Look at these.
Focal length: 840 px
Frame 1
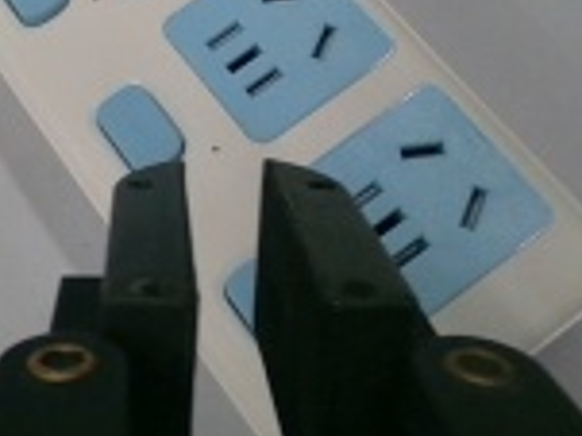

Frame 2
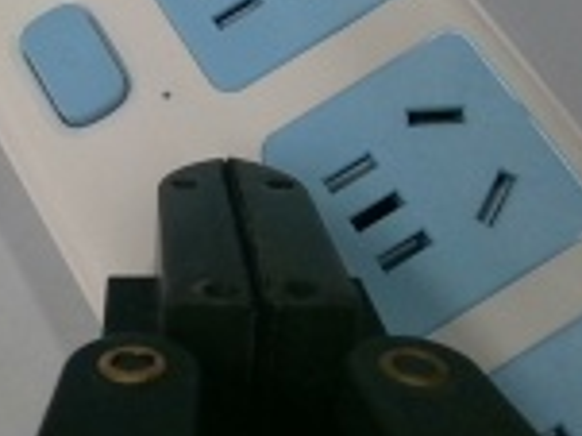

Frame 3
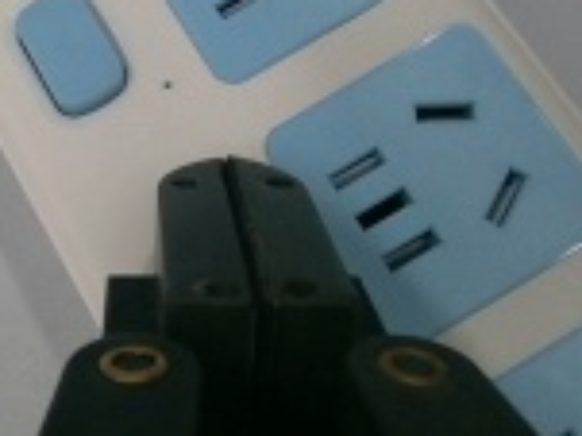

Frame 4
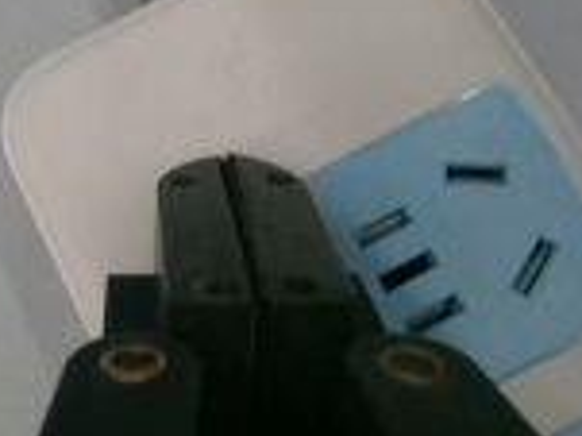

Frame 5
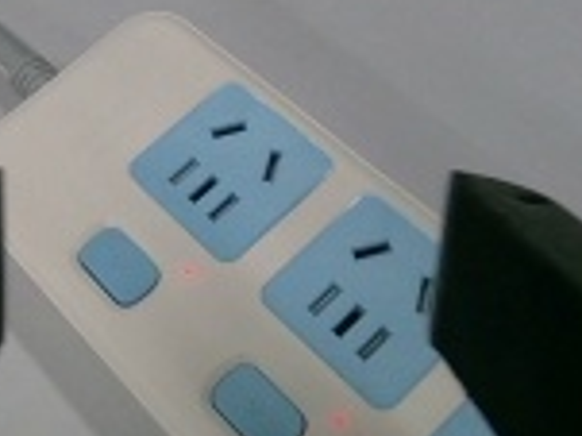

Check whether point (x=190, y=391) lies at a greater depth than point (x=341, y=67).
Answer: No
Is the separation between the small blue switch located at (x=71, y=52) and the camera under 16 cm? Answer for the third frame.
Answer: Yes
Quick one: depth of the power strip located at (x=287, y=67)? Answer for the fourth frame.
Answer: 11.7 cm
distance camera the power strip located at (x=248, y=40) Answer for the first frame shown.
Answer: 16.5 cm
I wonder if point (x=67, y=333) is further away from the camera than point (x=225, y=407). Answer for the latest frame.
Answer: Yes
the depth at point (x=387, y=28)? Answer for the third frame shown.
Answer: 11.9 cm
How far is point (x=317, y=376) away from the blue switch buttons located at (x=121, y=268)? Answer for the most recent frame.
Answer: 4.6 cm
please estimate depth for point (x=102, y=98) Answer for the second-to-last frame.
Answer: 11.4 cm
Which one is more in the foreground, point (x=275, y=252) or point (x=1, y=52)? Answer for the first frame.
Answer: Point (x=275, y=252)
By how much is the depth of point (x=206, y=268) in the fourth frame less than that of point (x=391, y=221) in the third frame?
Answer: 3.8 cm
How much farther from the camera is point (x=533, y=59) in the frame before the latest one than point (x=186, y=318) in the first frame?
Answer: 7.3 cm
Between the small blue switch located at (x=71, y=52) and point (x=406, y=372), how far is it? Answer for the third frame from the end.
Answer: 7.0 cm
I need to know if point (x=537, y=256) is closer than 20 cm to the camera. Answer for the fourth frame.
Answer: Yes
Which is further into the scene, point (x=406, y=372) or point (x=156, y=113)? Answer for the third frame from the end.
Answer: Point (x=156, y=113)
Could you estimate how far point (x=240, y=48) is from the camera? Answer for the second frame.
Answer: 12.2 cm
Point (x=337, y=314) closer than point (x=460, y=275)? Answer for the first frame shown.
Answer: Yes
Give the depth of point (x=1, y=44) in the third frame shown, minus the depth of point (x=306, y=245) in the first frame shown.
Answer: 2.9 cm
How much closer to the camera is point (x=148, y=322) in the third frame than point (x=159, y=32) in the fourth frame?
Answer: 3.5 cm
